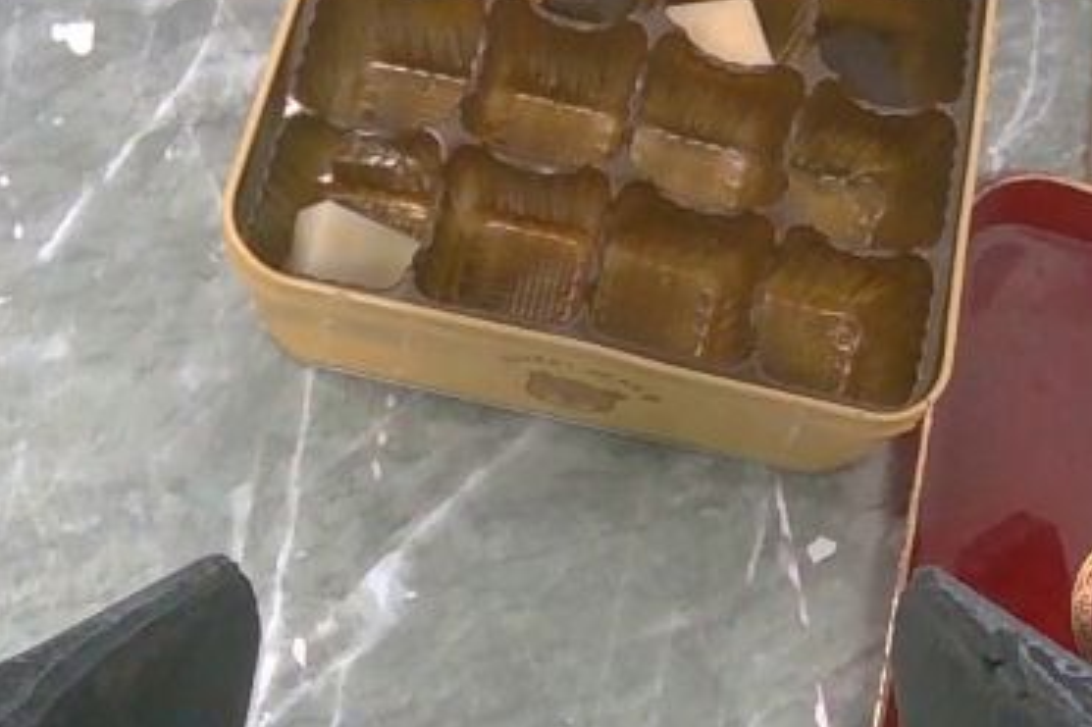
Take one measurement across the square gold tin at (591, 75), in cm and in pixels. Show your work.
True size ≈ 17.9 cm
Opposite edges: (285, 10), (973, 158)
Apparent size = sqrt((973 - 285)^2 + (158 - 10)^2) = 704 px
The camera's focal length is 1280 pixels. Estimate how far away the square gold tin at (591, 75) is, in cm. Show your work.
Distance = focal length * true size / apparent size = 1280 * 17.9 / 704 = 32.5 cm
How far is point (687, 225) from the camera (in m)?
0.342
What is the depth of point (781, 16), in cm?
36.3
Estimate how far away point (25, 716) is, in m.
0.094
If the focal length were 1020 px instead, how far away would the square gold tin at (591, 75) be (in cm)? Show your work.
Distance = focal length * true size / apparent size = 1020 * 17.9 / 704 = 25.9 cm
